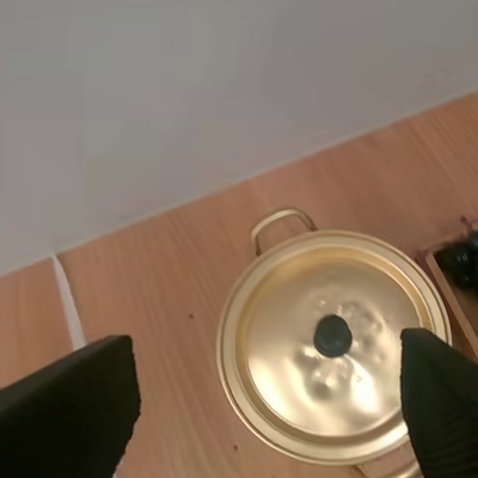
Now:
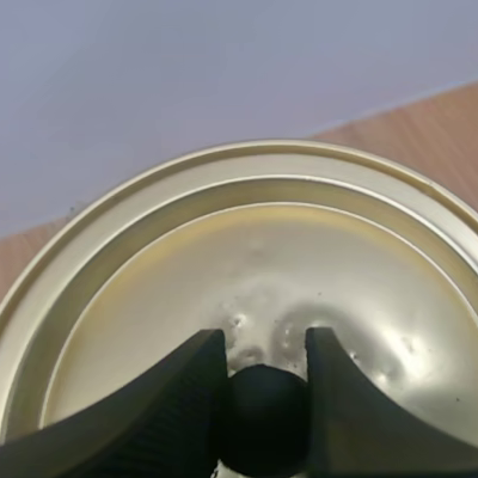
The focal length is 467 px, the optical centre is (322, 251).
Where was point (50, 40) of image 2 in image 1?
[192, 109]
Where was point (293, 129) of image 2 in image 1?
[330, 140]
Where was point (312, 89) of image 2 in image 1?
[340, 114]
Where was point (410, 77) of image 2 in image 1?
[410, 99]
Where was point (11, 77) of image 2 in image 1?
[171, 129]
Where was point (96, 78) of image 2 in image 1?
[212, 124]
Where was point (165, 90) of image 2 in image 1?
[249, 126]
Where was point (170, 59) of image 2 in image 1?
[252, 110]
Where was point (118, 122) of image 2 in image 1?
[223, 146]
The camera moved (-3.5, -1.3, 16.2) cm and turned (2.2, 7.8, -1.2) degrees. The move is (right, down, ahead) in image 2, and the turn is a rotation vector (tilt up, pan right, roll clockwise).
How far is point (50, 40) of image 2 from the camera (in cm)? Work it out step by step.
Match in image 1: (192, 109)
Lens distortion: small
Corrected for the turn = (192, 109) rotated by (-2.2, -7.8, 1.2) degrees = (125, 119)
Disparity in y = 119 - 40 = 79 px
Pixels from centre = 119 - 251 = -132 px
Depth = (focal length * move down - pixels from centre * move ahead) / disparity = (467 * (-1.3) - (-132) * 16.2) / 79 = (-607.1 - (-2138.4)) / 79 = 1531.3 / 79 = 19.4 cm
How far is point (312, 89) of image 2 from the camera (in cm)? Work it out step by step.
Match in image 1: (340, 114)
Lens distortion: small
Corrected for the turn = (340, 114) rotated by (-2.2, -7.8, 1.2) degrees = (279, 133)
Disparity in y = 133 - 89 = 44 px
Pixels from centre = 133 - 251 = -118 px
Depth = (focal length * move down - pixels from centre * move ahead) / disparity = (467 * (-1.3) - (-118) * 16.2) / 44 = (-607.1 - (-1911.6)) / 44 = 1304.5 / 44 = 29.6 cm
